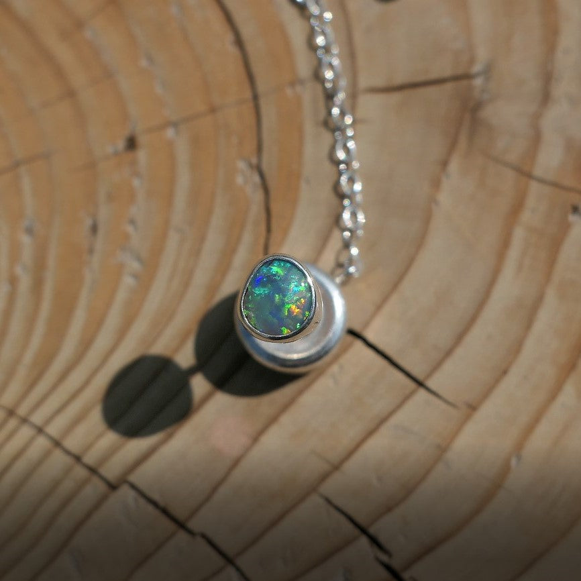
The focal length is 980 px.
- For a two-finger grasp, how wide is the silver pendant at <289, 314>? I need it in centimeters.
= 1.1
